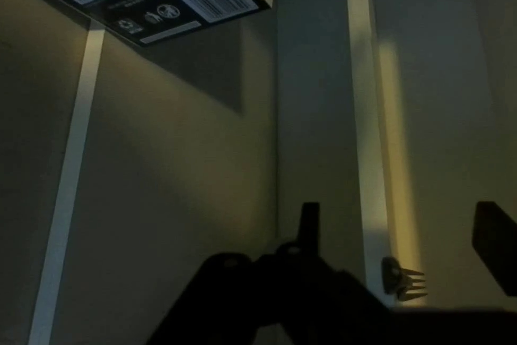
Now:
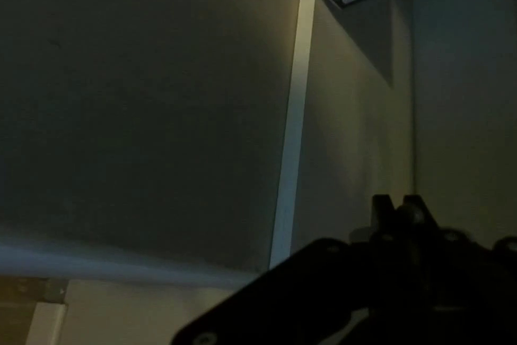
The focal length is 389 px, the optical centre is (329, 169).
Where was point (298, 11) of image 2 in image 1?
[84, 49]
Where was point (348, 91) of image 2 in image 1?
[163, 129]
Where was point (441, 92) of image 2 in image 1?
[303, 114]
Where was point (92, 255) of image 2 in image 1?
out of view
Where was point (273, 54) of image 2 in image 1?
[37, 103]
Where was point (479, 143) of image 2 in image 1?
[336, 165]
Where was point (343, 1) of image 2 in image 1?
[142, 41]
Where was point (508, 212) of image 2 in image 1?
[359, 231]
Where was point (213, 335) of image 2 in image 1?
on the gripper
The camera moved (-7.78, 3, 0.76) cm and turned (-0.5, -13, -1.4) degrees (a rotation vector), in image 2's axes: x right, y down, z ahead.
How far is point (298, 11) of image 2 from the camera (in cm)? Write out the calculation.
In image 1: (84, 49)
Lens distortion: small
With the camera's turn undone = (84, 49) rotated by (0.5, 13, 1.4) degrees = (196, 54)
Disparity in x = 196 - 298 = -102 px
Pixels from centre = 196 - 329 = -133 px
Depth = (focal length * move right - pixels from centre * move ahead) / disparity = (389 * (-7.78) - (-133) * 0.76) / (-102) = (-3026.42 - (-101.08)) / (-102) = -2925.34 / (-102) = 28.7 cm
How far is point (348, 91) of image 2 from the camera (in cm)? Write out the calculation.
In image 1: (163, 129)
Lens distortion: small
With the camera's turn undone = (163, 129) rotated by (0.5, 13, 1.4) degrees = (261, 126)
Disparity in x = 261 - 348 = -87 px
Pixels from centre = 261 - 329 = -68 px
Depth = (focal length * move right - pixels from centre * move ahead) / disparity = (389 * (-7.78) - (-68) * 0.76) / (-87) = (-3026.42 - (-51.68)) / (-87) = -2974.74 / (-87) = 34.2 cm
